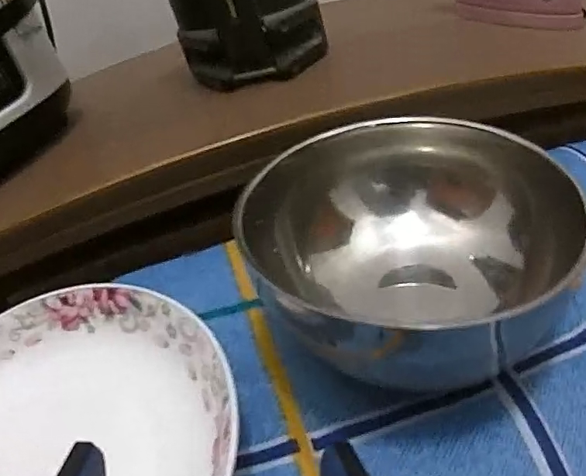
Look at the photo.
Prompt: For the spot at (577, 153) and the spot at (93, 404), which is farther from the camera? Answer in a sentence.
Response: Comparing the spot at (577, 153) with the spot at (93, 404), the object at greater depth is the spot at (577, 153).

Prompt: How far is the spot at (471, 285) to the spot at (291, 26) (millimetres)? Answer in a sentence.
Response: The spot at (291, 26) lies at a distance from the spot at (471, 285) of about 229 millimeters.

Prompt: Need the farther of the spot at (471, 285) and the spot at (18, 149) from the camera. Answer in a sentence.
Response: As for the spot at (471, 285) and the spot at (18, 149), the farther away is the spot at (18, 149).

Prompt: Estimate the distance between the camera and the spot at (66, 342). (in millimetres) Tell me briefly.
Response: The scene depth at the spot at (66, 342) is 202 millimeters.

Prompt: How far into the scene is the spot at (265, 464), counting from the camera (millimetres)? Answer in a sentence.
Response: The spot at (265, 464) lies at roughly 149 millimeters from the camera.

Prompt: Guess how far the spot at (291, 26) is from the lens. (in millimetres) Answer in a sentence.
Response: Looking through the camera, the spot at (291, 26) is about 318 millimeters away.

Prompt: For the log: distance between the spot at (18, 149) and the spot at (66, 342) (millimetres)? Answer in a sentence.
Response: The 3D distance between the spot at (18, 149) and the spot at (66, 342) comes to 193 millimeters.

